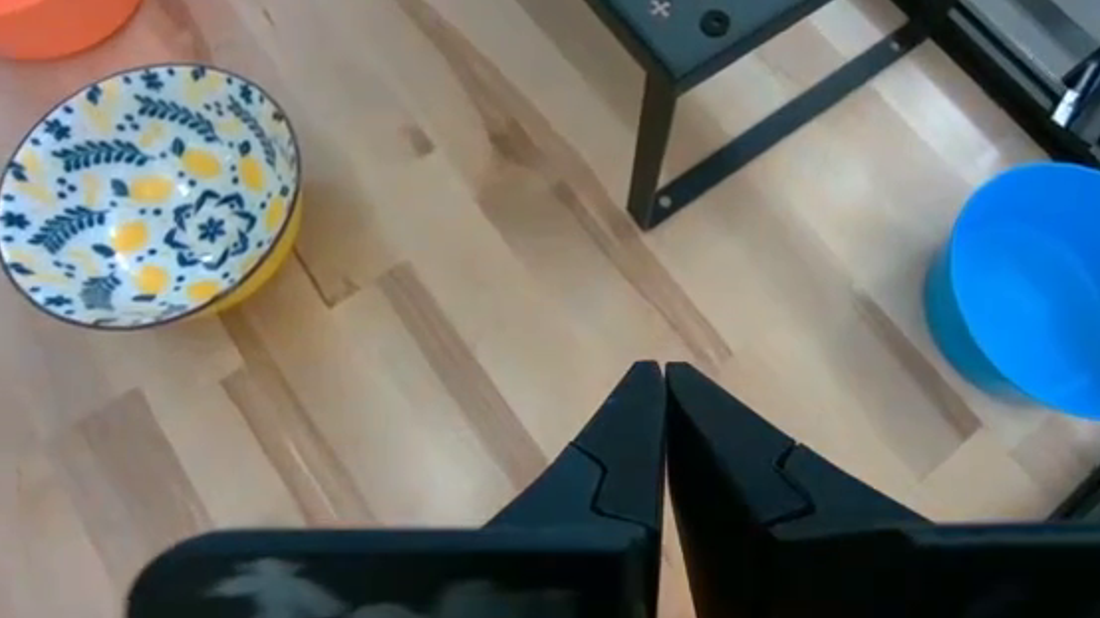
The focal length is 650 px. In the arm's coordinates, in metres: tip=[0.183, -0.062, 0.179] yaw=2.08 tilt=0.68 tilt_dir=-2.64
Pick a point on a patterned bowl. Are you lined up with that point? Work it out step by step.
Patterned bowl: pixel (149, 201)
Spot straight below the gripper: (637, 464)
Error right in the image ≈ -0.232 m
Error up in the image ≈ 0.118 m
Image right, in the arm's axes = (cos(yaw), sin(yaw)) = (cos(2.08), sin(2.08)) = (-0.487, 0.873)
Image up, in the arm's axes = (-sin(yaw), cos(yaw)) = (-0.873, -0.487)
Move = error right × image right + error up × image up = -0.232 × (-0.487, 0.873) + 0.118 × (-0.873, -0.487) = (0.010, -0.260) m
New position = tip + move = (0.183, -0.062) + (0.010, -0.260) = (0.193, -0.322) m
Distance to move = √(0.010² + (-0.260)²) = 0.260 m
Lined up (within 0.02 m)? 0.260 ≥ 0.02, so no
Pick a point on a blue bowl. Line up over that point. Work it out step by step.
Blue bowl: pixel (1067, 287)
Spot straight below the gripper: (637, 464)
Error right in the image ≈ 0.223 m
Error up in the image ≈ 0.088 m
Image right, in the arm's axes = (cos(yaw), sin(yaw)) = (cos(2.08), sin(2.08)) = (-0.487, 0.873)
Image up, in the arm's axes = (-sin(yaw), cos(yaw)) = (-0.873, -0.487)
Move = error right × image right + error up × image up = 0.223 × (-0.487, 0.873) + 0.088 × (-0.873, -0.487) = (-0.185, 0.152) m
New position = tip + move = (0.183, -0.062) + (-0.185, 0.152) = (-0.002, 0.090) m
Distance to move = √((-0.185)² + 0.152²) = 0.239 m
Lined up before the move (within 0.02 m)? 0.239 ≥ 0.02, so no
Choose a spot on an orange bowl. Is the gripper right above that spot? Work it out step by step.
Orange bowl: pixel (56, 22)
Spot straight below the gripper: (637, 464)
Error right in the image ≈ -0.288 m
Error up in the image ≈ 0.208 m
Image right, in the arm's axes = (cos(yaw), sin(yaw)) = (cos(2.08), sin(2.08)) = (-0.487, 0.873)
Image up, in the arm's axes = (-sin(yaw), cos(yaw)) = (-0.873, -0.487)
Move = error right × image right + error up × image up = -0.288 × (-0.487, 0.873) + 0.208 × (-0.873, -0.487) = (-0.041, -0.353) m
New position = tip + move = (0.183, -0.062) + (-0.041, -0.353) = (0.142, -0.415) m
Distance to move = √((-0.041)² + (-0.353)²) = 0.355 m
Lined up (within 0.02 m)? 0.355 ≥ 0.02, so no
